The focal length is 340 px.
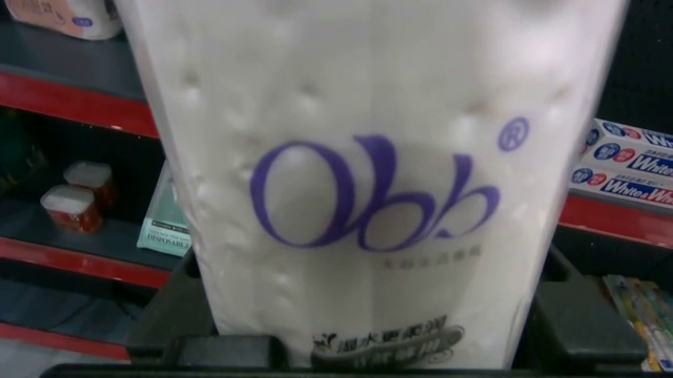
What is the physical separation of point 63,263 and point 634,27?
1.178 metres

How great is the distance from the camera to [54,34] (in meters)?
0.508

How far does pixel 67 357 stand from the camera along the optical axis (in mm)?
972

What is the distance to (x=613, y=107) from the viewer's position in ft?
2.135

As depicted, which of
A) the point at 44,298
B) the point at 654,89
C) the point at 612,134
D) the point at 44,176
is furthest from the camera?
the point at 44,298

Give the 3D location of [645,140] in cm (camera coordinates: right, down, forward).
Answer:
(36.4, -5.8, 40.0)

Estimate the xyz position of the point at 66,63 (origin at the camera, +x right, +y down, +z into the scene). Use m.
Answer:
(-0.355, -0.168, 0.456)

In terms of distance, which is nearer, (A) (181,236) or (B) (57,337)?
(A) (181,236)

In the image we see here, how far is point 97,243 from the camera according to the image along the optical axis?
74.4 cm

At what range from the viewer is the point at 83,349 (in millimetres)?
986

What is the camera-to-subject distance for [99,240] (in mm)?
748

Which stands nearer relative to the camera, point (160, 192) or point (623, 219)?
point (623, 219)

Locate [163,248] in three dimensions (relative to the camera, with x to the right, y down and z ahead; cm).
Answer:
(-36.5, 12.6, 73.5)

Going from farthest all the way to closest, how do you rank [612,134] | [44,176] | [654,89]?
1. [44,176]
2. [654,89]
3. [612,134]

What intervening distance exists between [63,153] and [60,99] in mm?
497

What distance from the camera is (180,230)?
0.730 m

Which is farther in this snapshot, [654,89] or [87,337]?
[87,337]

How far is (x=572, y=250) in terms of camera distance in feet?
2.977

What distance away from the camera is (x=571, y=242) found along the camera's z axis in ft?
2.953

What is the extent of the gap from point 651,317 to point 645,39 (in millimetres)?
635

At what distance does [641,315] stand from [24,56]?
1.274m

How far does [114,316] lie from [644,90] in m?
1.404

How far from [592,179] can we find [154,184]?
0.860m
